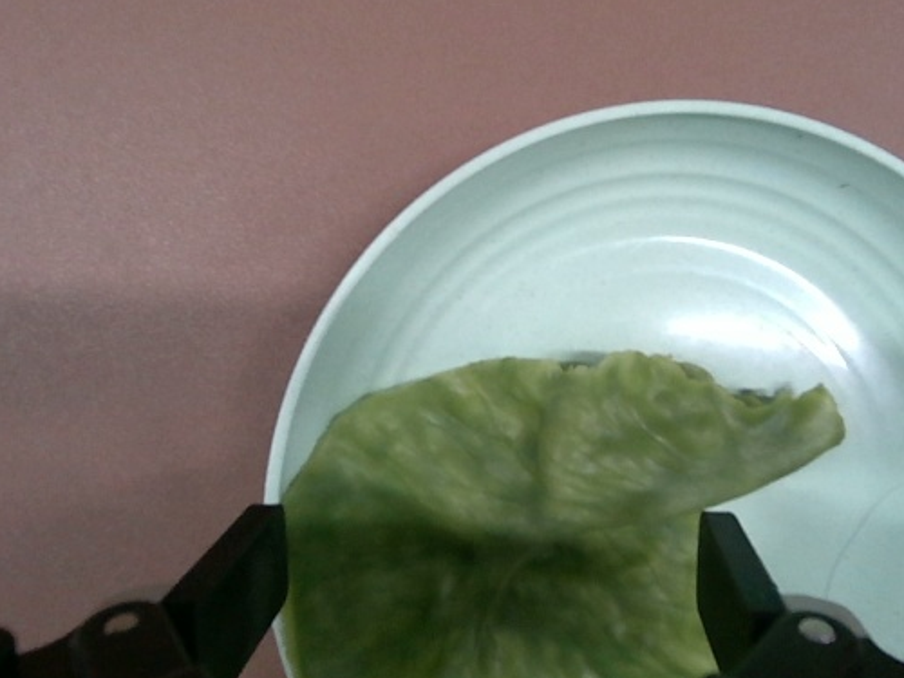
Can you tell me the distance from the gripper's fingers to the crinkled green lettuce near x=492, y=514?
1.1 cm.
